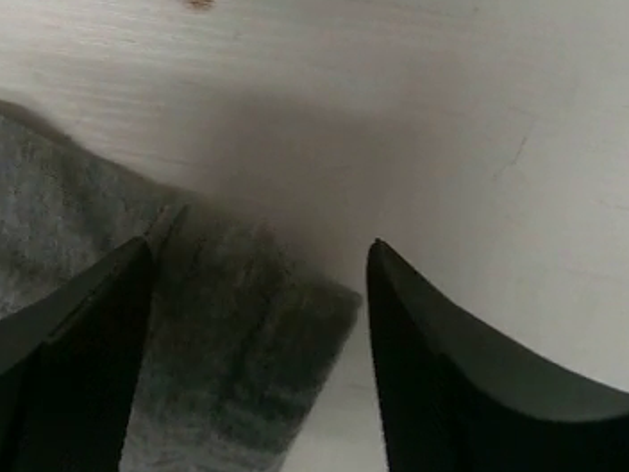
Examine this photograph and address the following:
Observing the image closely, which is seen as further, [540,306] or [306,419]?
[306,419]

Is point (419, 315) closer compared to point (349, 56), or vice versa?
point (419, 315)

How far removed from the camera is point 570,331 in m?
0.181

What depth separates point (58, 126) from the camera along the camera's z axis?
0.151 m

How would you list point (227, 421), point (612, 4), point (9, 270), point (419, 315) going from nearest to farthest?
point (419, 315) < point (612, 4) < point (9, 270) < point (227, 421)

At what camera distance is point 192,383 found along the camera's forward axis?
18.2cm

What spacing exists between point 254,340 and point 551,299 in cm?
7.4

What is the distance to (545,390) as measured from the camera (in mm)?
75

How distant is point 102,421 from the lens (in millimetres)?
109

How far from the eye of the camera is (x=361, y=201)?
0.162 meters

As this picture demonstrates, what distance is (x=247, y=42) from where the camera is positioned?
0.141 meters

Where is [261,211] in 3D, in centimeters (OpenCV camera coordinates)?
(-1.2, -0.6, 16.3)

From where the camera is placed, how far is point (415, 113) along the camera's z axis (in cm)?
15.0

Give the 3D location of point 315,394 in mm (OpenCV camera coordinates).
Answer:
(0, 41, 186)

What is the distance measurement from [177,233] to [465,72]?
0.074 meters

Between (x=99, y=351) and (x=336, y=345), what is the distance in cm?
8.2

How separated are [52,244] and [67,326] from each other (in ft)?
0.242

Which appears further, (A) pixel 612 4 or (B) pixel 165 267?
(B) pixel 165 267

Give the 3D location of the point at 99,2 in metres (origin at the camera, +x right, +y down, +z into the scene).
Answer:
(-0.044, -0.047, 0.137)

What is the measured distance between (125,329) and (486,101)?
0.087 metres

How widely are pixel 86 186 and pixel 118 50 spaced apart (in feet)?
0.108

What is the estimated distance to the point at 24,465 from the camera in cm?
7.7

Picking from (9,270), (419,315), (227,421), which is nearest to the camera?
(419,315)
